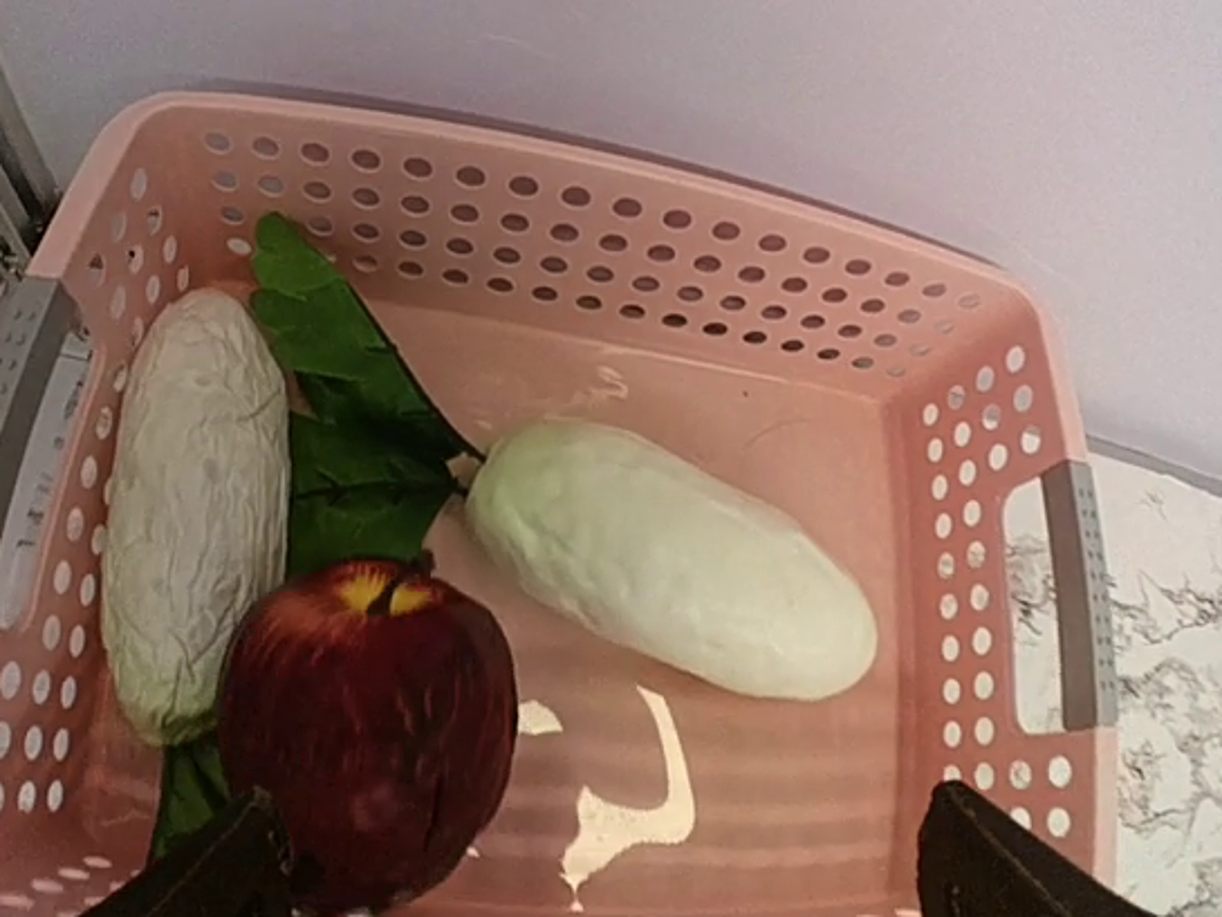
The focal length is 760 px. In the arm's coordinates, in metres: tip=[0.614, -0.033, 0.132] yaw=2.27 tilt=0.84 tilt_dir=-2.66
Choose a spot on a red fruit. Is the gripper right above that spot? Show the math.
Red fruit: pixel (371, 745)
Where the gripper would land: (507, 786)
Error right in the picture ≈ -0.035 m
Error up in the picture ≈ 0.013 m
Picture right, in the arm's axes = (cos(yaw), sin(yaw)) = (cos(2.27), sin(2.27)) = (-0.644, 0.765)
Picture up, in the arm's axes = (-sin(yaw), cos(yaw)) = (-0.765, -0.644)
Move = error right * picture right + error up * picture up = -0.035 * (-0.644, 0.765) + 0.013 * (-0.765, -0.644) = (0.013, -0.035) m
Goal = tip + move = (0.614, -0.033) + (0.013, -0.035) = (0.627, -0.068) m
Length of the move = sqrt(0.013^2 + (-0.035)^2) = 0.037 m
Lined up (within 0.02 m)? 0.037 >= 0.02, so no
